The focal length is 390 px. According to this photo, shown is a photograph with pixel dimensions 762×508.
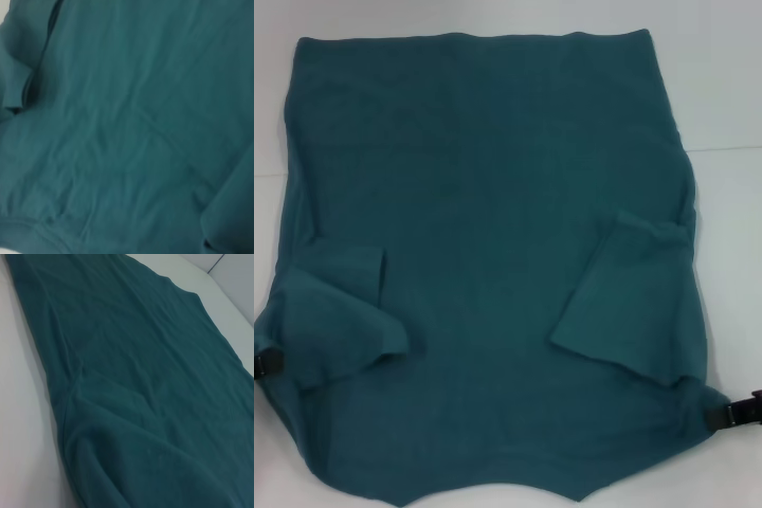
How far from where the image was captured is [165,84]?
0.942ft

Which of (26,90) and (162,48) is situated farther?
(26,90)

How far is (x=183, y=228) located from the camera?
0.240 m

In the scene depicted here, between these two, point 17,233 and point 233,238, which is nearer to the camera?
point 233,238

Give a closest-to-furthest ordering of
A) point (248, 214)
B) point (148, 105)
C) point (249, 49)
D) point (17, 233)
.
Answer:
1. point (248, 214)
2. point (249, 49)
3. point (148, 105)
4. point (17, 233)

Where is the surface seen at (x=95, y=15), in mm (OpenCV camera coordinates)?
(-31, -110, 383)

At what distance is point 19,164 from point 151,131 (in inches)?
6.28

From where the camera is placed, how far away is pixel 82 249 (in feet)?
0.947

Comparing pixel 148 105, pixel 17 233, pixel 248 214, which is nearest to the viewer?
pixel 248 214

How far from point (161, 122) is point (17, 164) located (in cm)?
17.2

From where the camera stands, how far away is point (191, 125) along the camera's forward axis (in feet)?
0.852

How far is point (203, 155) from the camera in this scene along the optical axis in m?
0.246

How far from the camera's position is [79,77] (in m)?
0.364

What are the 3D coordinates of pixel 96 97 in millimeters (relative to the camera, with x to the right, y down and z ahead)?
(-27, -26, 338)

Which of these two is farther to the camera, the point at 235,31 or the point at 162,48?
the point at 162,48

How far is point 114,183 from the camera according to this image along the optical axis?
11.40 inches

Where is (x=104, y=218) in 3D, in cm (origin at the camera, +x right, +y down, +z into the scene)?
(-1.6, 6.7, 28.4)

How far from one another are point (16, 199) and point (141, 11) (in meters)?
0.204

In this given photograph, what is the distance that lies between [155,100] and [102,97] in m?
0.061

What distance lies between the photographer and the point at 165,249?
0.796 feet

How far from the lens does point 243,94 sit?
9.51 inches

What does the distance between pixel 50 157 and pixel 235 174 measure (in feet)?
0.599

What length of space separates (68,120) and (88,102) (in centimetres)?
2.6
